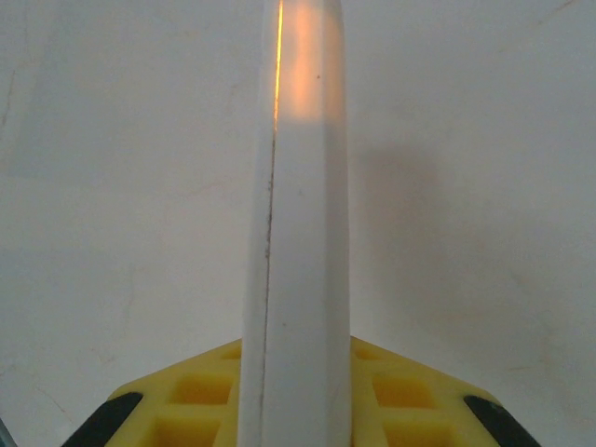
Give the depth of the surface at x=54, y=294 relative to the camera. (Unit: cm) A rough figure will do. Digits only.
25
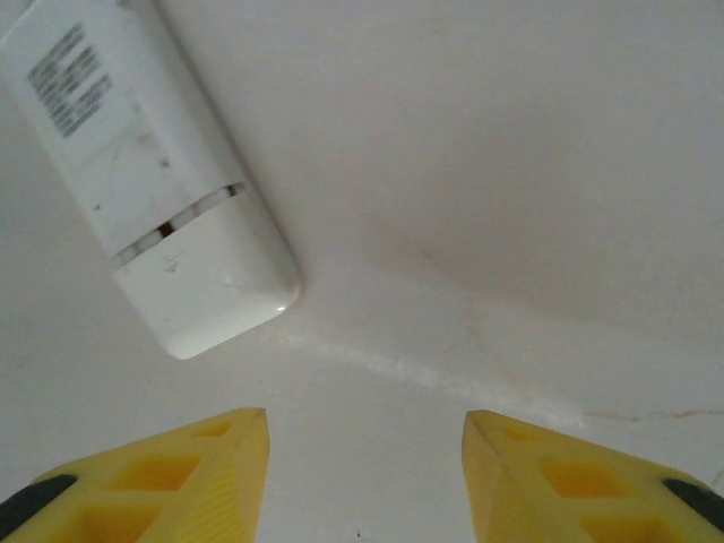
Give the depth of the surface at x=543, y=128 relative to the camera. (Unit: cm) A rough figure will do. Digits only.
11
